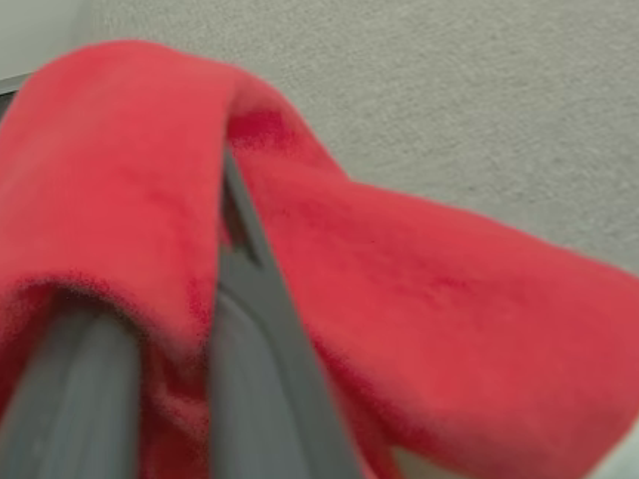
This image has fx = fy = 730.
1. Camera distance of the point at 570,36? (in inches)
It's about 14.5 in away.
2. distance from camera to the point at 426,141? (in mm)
321 mm from the camera.
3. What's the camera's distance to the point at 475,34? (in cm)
37.1 cm.
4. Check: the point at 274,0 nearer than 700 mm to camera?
yes
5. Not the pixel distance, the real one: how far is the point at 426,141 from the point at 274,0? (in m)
roughly 0.143 m
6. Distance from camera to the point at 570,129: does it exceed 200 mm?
yes
